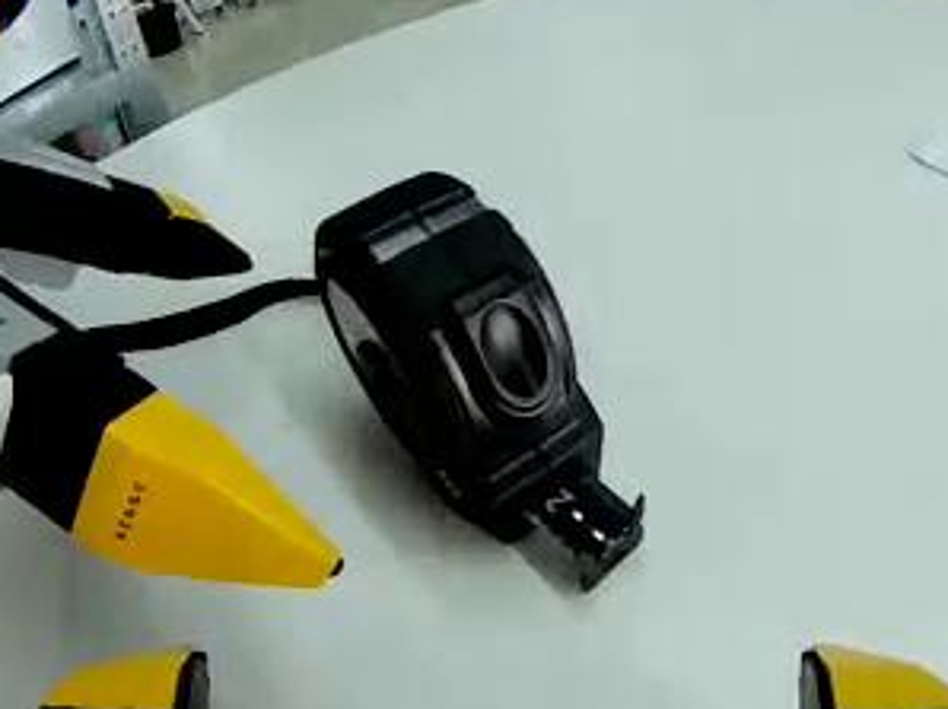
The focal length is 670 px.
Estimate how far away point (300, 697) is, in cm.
16.2
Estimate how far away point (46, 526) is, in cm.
21.0
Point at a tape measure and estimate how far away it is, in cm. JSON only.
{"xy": [469, 351], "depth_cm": 15.7}
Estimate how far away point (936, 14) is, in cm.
52.8
